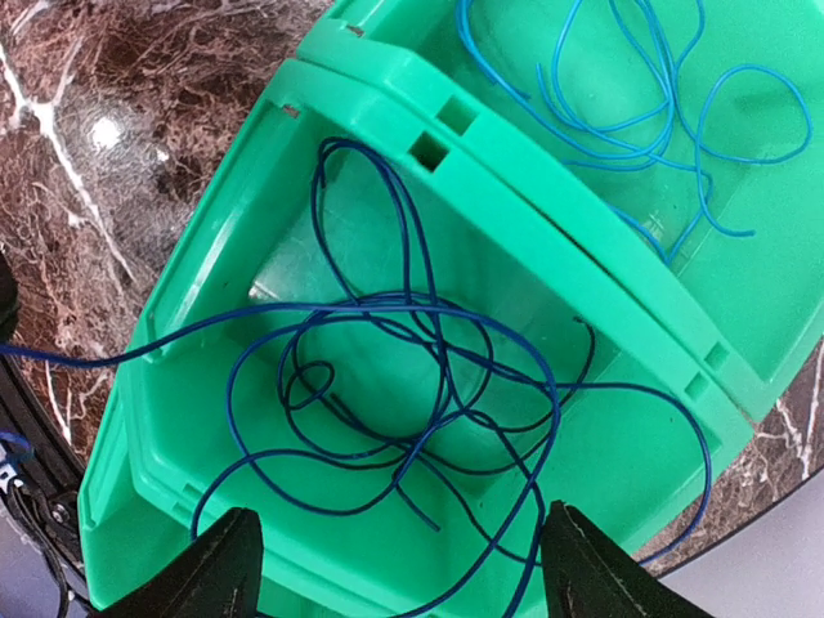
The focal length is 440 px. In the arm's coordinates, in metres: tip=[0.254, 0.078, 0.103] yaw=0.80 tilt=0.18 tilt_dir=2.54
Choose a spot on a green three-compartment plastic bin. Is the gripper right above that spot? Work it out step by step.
Green three-compartment plastic bin: pixel (625, 460)
Where the gripper would land: (408, 376)
Offset right in the picture ≈ 0.076 m
Offset up in the picture ≈ -0.010 m
Picture right, in the arm's axes = (cos(yaw), sin(yaw)) = (cos(0.80), sin(0.80)) = (0.697, 0.717)
Picture up, in the arm's axes = (-sin(yaw), cos(yaw)) = (-0.717, 0.697)
Move = offset right × picture right + offset up × picture up = 0.076 × (0.697, 0.717) + (-0.010) × (-0.717, 0.697) = (0.060, 0.048) m
Target = tip + move = (0.254, 0.078) + (0.060, 0.048) = (0.314, 0.126) m
Distance to move = √(0.060² + 0.048²) = 0.077 m
Lined up (within 0.02 m)? 0.077 ≥ 0.02, so no
